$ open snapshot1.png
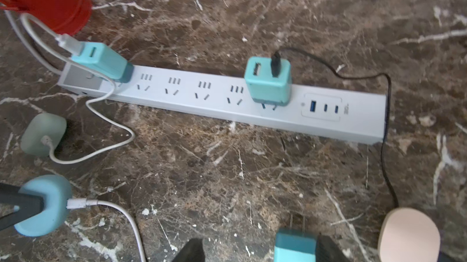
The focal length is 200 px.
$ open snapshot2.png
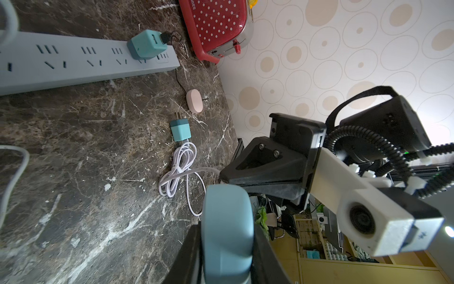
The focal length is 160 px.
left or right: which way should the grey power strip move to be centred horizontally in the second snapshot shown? Right.
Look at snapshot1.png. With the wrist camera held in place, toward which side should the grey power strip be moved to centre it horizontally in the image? Left.
